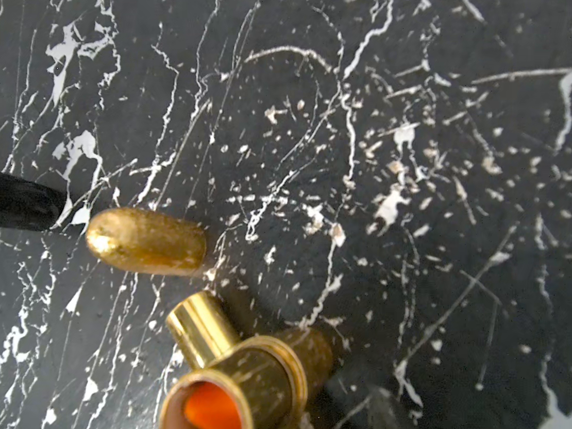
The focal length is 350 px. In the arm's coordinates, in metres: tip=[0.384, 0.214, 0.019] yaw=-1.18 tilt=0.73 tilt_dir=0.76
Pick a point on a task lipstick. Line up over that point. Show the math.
Task lipstick: pixel (221, 410)
Going straight down, the gripper lands at: (300, 400)
Error right in the image: about -0.001 m
Error up in the image: about 0.011 m, after correcting for the viewing angle (in raw pixels, the point is below the landing spot)
Image right, in the arm's axes = (cos(yaw), sin(yaw)) = (cos(-1.18), sin(-1.18)) = (0.381, -0.925)
Image up, in the arm's axes = (-sin(yaw), cos(yaw)) = (0.925, 0.381)
Move = error right * image right + error up * image up = -0.001 * (0.381, -0.925) + 0.011 * (0.925, 0.381) = (0.010, 0.005) m
Target = tip + move = (0.384, 0.214) + (0.010, 0.005) = (0.394, 0.219) m
Distance to move = sqrt(0.010^2 + 0.005^2) = 0.011 m
Lined up before the move (within 0.02 m)? 0.011 < 0.02, so yes
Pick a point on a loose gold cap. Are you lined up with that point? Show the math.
Loose gold cap: pixel (146, 241)
Going straight down, the gripper lands at: (300, 400)
Error right in the image: about -0.036 m
Error up in the image: about 0.043 m
Image right, in the arm's axes = (cos(yaw), sin(yaw)) = (cos(-1.18), sin(-1.18)) = (0.381, -0.925)
Image up, in the arm's axes = (-sin(yaw), cos(yaw)) = (0.925, 0.381)
Move = error right * image right + error up * image up = -0.036 * (0.381, -0.925) + 0.043 * (0.925, 0.381) = (0.026, 0.050) m
Target = tip + move = (0.384, 0.214) + (0.026, 0.050) = (0.410, 0.264) m
Distance to move = sqrt(0.026^2 + 0.050^2) = 0.056 m
Lined up (within 0.02 m)? 0.056 >= 0.02, so no
